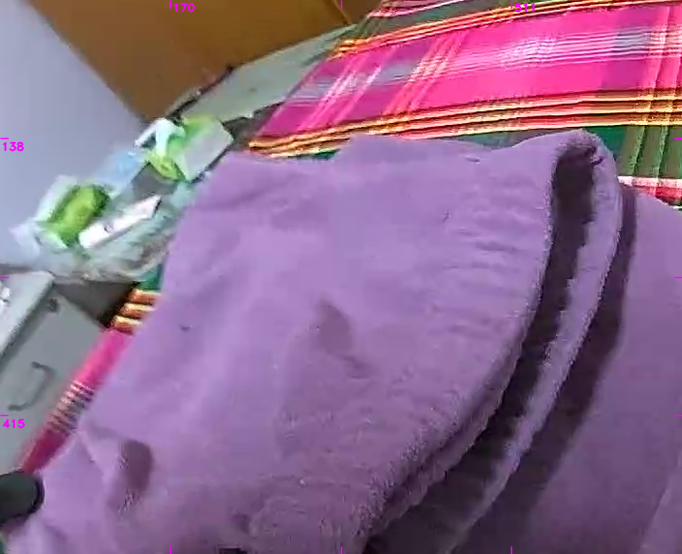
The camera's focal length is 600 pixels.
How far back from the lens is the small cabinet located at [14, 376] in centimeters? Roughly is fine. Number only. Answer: 94
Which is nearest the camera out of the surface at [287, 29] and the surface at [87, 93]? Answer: surface at [287, 29]
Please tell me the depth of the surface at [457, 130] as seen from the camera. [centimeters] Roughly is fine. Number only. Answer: 29
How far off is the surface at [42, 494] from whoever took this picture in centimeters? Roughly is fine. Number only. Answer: 21
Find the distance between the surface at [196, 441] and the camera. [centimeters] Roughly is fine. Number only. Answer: 18
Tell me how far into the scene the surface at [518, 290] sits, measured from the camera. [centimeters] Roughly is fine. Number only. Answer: 13
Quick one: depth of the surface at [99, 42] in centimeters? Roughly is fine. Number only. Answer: 142
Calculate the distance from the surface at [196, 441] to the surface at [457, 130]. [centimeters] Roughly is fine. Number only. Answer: 19
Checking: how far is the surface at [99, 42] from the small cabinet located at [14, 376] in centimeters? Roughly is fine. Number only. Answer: 95
